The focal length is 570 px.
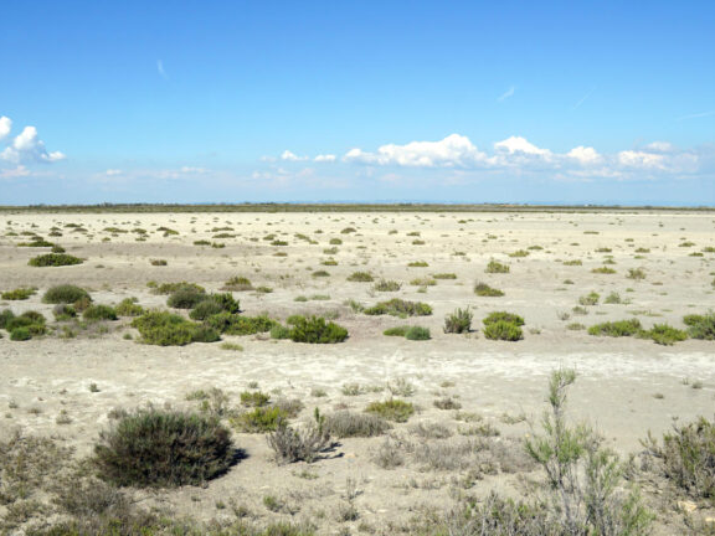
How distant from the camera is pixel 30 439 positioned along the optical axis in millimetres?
8091

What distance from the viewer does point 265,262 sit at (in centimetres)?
3261

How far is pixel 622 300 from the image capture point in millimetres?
20909

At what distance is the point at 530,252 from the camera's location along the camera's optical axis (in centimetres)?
3877

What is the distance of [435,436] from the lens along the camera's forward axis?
8.55 metres

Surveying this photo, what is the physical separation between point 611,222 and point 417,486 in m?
80.4

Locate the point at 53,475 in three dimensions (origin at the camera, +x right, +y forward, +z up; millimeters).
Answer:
(-3811, 7018, -2610)

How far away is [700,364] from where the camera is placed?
1289 cm

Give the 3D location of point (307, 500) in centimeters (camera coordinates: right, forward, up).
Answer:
(-60, 672, -277)

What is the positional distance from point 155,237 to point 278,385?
40403 mm

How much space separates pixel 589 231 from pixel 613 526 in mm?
59851

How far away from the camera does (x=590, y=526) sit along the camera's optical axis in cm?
525

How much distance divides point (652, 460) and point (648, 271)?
24.9m

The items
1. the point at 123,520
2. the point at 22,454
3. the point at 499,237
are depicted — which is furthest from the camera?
the point at 499,237

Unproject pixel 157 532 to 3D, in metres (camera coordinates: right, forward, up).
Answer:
(-2.07, 5.79, -2.74)

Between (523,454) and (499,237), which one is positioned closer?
(523,454)

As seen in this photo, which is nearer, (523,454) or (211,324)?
(523,454)

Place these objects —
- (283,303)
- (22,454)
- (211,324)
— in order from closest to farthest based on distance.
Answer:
(22,454) → (211,324) → (283,303)

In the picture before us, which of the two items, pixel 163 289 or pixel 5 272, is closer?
pixel 163 289

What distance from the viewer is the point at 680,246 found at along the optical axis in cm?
4286

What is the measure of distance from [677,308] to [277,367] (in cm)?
1457

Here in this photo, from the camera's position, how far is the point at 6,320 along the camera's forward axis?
1574 centimetres

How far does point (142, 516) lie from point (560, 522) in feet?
13.9
